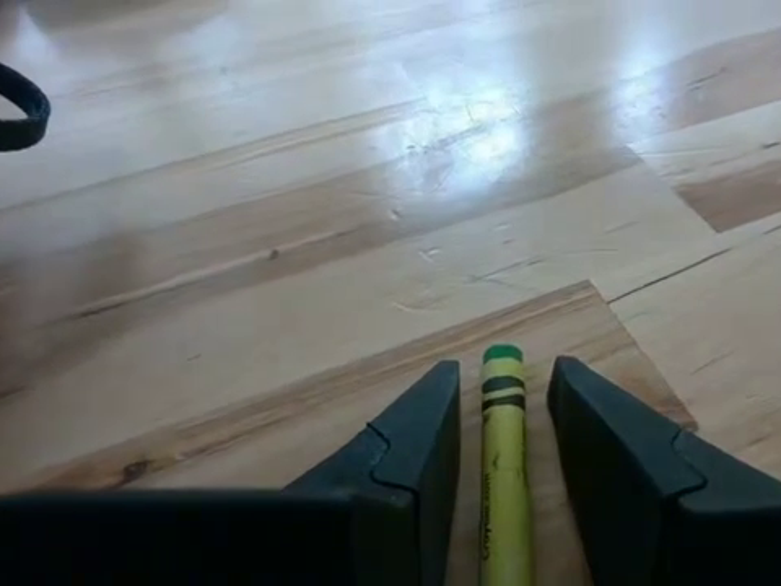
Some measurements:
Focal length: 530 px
Question: how far left right up down to get on the yellow pencil at (503, 474)
Answer in centimetres.
Answer: The end effector points straight at the yellow pencil at (503, 474) after shifting 0.4 centimetres to the left and 0.1 centimetres down.

